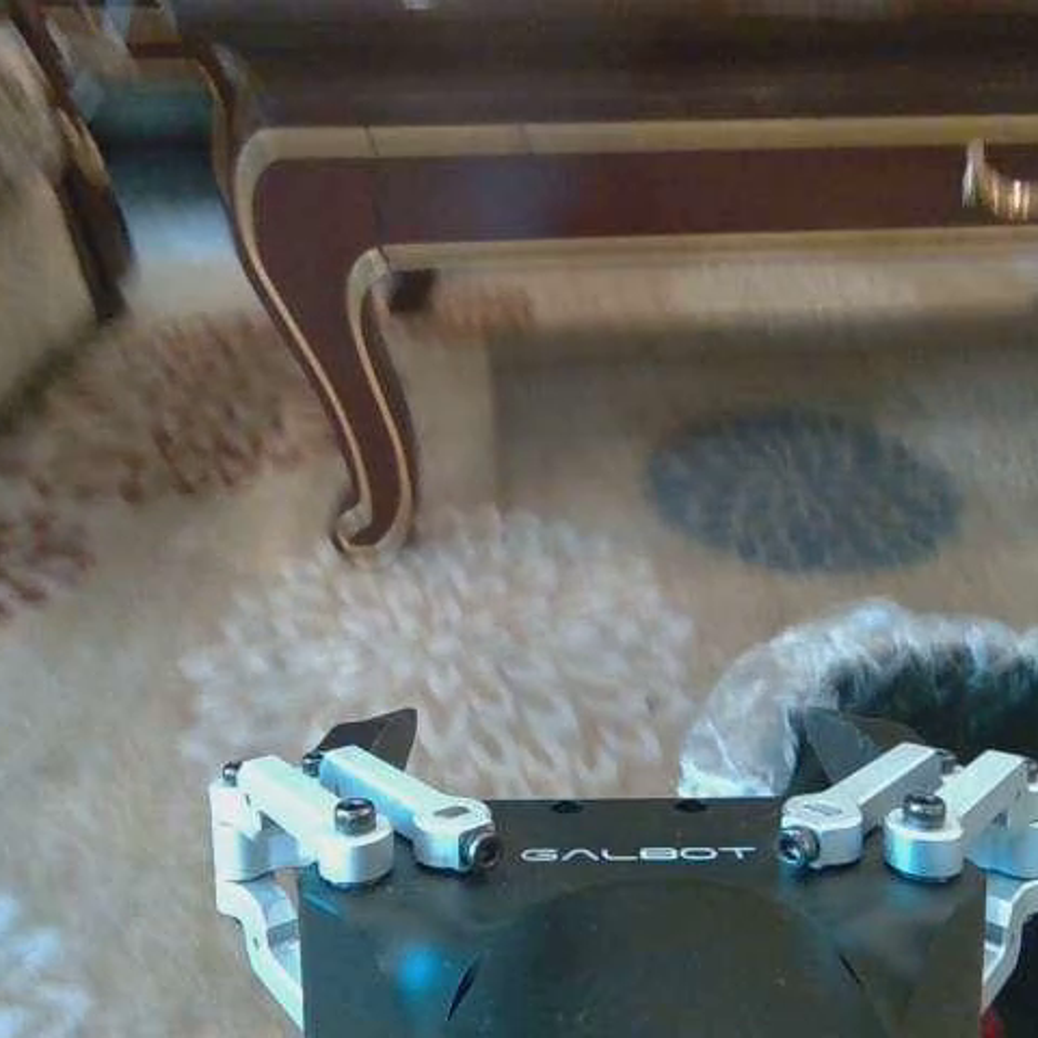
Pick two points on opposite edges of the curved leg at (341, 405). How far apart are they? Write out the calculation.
Actual size ≈ 41.1 cm
Edge pixels: (289, 130), (370, 559)
Size in the image = sqrt((370 - 289)^2 + (559 - 130)^2) = 437 px
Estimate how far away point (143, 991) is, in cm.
52.5
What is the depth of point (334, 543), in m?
0.887
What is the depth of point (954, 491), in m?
0.997
